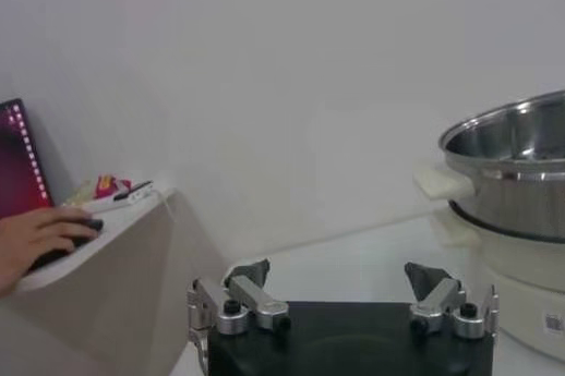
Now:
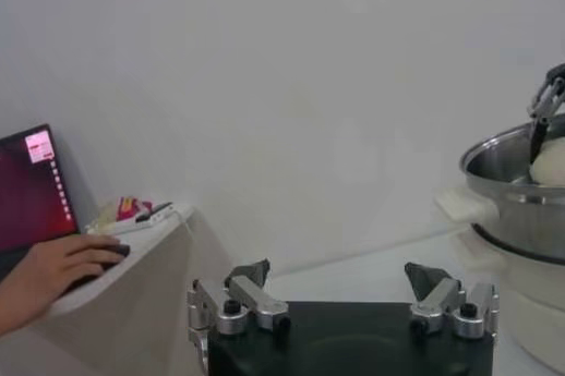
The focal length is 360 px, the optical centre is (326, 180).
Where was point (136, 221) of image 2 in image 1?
[114, 200]
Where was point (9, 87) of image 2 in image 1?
out of view
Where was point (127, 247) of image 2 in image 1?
[99, 222]
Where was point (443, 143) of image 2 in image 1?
[426, 125]
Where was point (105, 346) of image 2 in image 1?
[84, 326]
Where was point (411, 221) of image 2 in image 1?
[393, 204]
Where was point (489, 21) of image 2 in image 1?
[475, 2]
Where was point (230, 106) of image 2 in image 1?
[212, 83]
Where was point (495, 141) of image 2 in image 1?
[476, 121]
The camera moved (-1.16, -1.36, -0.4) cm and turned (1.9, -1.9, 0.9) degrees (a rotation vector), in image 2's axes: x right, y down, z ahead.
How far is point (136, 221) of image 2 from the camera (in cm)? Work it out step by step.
Same point in image 1: (114, 200)
Lens distortion: small
Without the rotation = (114, 200) rotated by (-1.9, 1.9, -0.9) degrees = (130, 215)
Disparity in x = 130 − 136 = -6 px, too small to triangulate
Depth ≈ 69.6 cm
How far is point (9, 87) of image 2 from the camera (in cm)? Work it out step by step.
Same point in image 1: out of view, so can't triangulate
Depth ≈ 74.2 cm
